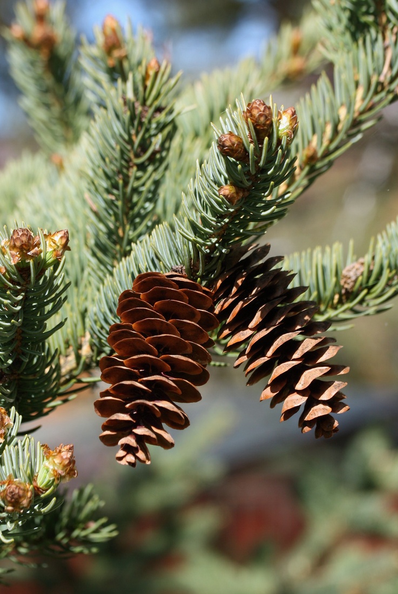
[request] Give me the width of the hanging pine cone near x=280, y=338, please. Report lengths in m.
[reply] 0.024 meters.
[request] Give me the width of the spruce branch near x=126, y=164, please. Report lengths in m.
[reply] 0.023 meters.
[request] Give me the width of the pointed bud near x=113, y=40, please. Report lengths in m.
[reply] 0.006 meters.
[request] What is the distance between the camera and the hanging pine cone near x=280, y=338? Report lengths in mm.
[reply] 175 millimeters.
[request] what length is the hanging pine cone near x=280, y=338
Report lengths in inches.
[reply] 1.9 inches.
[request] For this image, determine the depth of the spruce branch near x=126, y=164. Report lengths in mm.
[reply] 215 millimeters.
